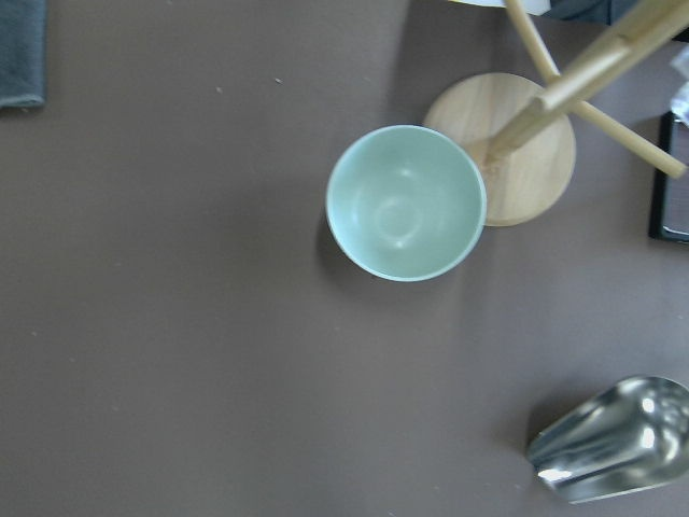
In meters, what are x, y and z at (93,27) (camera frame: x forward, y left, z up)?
(0.474, 0.241, 0.219)

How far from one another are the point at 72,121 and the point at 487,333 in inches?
17.15

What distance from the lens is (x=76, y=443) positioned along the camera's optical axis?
1.440ft

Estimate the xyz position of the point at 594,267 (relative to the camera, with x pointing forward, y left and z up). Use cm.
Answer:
(47.8, -23.9, -1.0)

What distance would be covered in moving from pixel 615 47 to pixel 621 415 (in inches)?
12.56

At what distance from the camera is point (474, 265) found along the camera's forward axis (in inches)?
18.59

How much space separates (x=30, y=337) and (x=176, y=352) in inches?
5.11

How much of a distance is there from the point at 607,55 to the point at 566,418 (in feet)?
1.007

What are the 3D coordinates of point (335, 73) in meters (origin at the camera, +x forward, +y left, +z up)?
(0.482, 0.010, 0.177)

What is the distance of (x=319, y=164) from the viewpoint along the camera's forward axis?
47.3cm

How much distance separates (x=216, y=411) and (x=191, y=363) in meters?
0.049

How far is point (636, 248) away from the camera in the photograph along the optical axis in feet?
1.582

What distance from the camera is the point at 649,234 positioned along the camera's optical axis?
19.08 inches

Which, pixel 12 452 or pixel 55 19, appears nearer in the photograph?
pixel 12 452

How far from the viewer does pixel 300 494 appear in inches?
17.52

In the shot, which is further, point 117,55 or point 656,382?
point 117,55

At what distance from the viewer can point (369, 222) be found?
0.462 meters

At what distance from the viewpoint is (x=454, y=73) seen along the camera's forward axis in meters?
0.488

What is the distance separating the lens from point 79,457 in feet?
1.436

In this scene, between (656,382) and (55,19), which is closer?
(656,382)

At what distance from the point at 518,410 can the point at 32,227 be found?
477 millimetres
